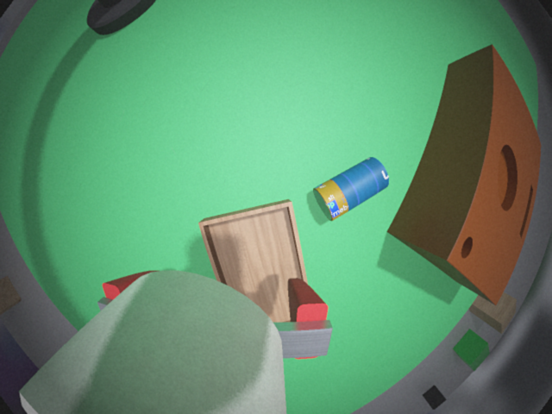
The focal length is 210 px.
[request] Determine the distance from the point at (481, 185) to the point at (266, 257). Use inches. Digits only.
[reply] 6.4
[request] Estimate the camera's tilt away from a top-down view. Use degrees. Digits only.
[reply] 10
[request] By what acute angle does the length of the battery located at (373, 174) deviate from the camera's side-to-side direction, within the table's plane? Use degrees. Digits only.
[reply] 29
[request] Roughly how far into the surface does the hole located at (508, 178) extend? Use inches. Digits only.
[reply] 0.5
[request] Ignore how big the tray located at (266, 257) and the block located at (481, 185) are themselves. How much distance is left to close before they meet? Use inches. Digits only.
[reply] 3.1
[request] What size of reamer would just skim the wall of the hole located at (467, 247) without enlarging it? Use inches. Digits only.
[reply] 0.6
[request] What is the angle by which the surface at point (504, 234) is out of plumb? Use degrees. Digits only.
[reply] 90
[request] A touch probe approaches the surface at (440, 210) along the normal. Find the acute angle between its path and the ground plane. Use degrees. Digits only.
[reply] 0
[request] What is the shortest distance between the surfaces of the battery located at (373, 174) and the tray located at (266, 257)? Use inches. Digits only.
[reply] 0.7
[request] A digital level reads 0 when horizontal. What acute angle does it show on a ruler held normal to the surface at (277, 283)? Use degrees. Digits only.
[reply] 90
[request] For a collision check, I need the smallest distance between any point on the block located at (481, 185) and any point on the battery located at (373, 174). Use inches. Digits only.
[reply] 1.3
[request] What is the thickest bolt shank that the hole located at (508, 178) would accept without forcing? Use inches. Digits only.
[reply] 2.1
